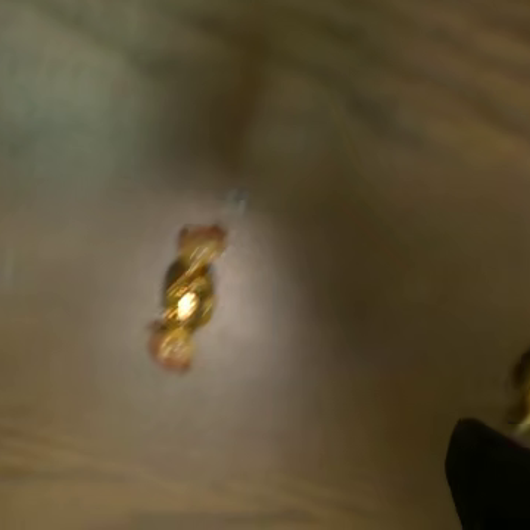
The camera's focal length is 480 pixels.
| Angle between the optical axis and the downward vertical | 20 degrees |
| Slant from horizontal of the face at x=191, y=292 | 1 degree |
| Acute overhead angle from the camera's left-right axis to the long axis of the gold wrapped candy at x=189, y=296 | 74 degrees |
